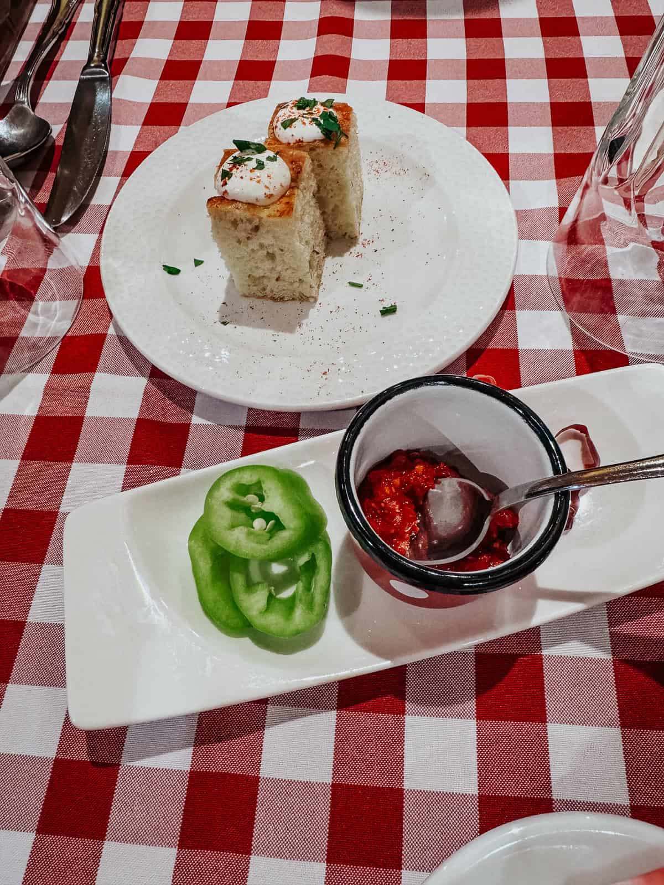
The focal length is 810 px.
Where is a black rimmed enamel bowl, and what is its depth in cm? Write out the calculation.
Position in the image: (476, 453)
Opposite edges: (426, 377), (482, 593)
Size in pixels = sqrt((482 - 426)^2 + (593 - 377)^2) = 223 px
Physical size ≈ 7.6 cm
Distance from the camera = focal length * physical size / size in pixels = 810 * 7.6 / 223 = 27.6 cm
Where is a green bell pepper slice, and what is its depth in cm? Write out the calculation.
Position in the image: (262, 513)
Opposite edges: (205, 506), (327, 520)
Size in pixels = sqrt((327 - 205)^2 + (520 - 506)^2) = 123 px
Physical size ≈ 4.4 cm
Distance from the camera = focal length * physical size / size in pixels = 810 * 4.4 / 123 = 29.0 cm
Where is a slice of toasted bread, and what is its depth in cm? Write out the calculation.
Position in the image: (274, 237)
Opposite edges: (269, 297), (281, 145)
Size in pixels = sqrt((281 - 269)^2 + (297 - 145)^2) = 152 px
Physical size ≈ 7.2 cm
Distance from the camera = focal length * physical size / size in pixels = 810 * 7.2 / 152 = 38.4 cm
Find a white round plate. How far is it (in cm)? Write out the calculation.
Position in the image: (345, 330)
Opposite edges: (108, 291), (515, 241)
Size in pixels = sqrt((515 - 108)^2 + (291 - 241)^2) = 410 px
Physical size ≈ 20.1 cm
Distance from the camera = focal length * physical size / size in pixels = 810 * 20.1 / 410 = 39.7 cm
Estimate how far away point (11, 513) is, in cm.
35.6
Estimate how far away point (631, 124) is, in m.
0.36
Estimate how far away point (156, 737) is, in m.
0.30
